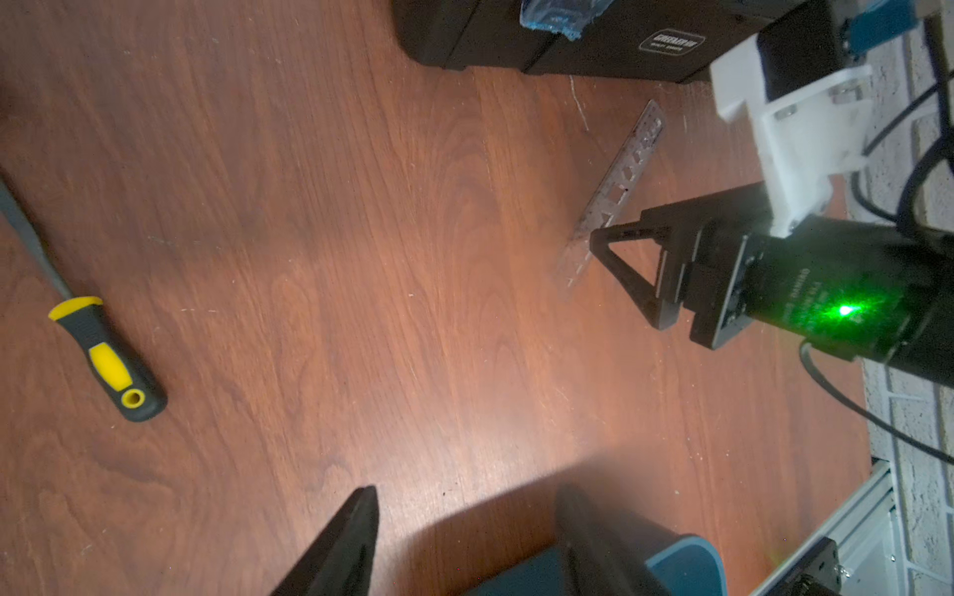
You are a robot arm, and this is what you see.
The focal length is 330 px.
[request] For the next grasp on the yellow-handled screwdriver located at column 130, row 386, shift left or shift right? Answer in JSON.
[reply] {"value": "left"}
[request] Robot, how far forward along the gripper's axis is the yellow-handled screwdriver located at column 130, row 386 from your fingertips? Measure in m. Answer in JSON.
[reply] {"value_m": 0.064}
